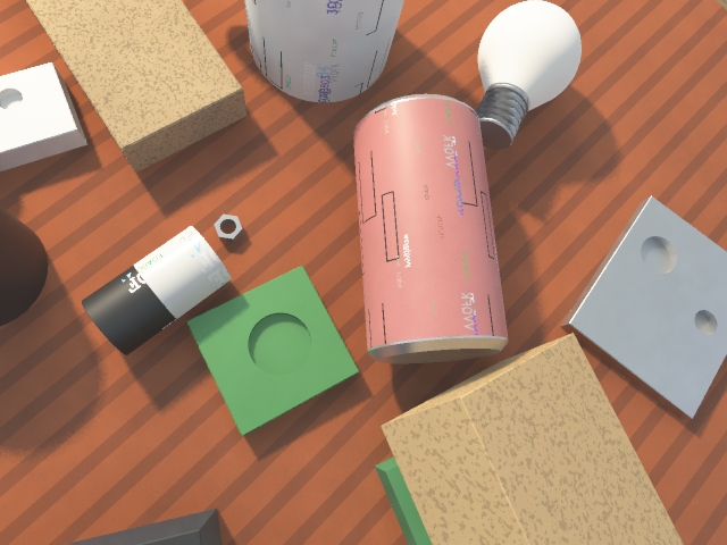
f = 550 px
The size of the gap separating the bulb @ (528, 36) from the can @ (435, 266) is 0.4 centimeters.
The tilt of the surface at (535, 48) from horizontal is 32 degrees.
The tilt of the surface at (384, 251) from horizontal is 52 degrees.
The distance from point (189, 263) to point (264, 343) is 5.4 centimeters.
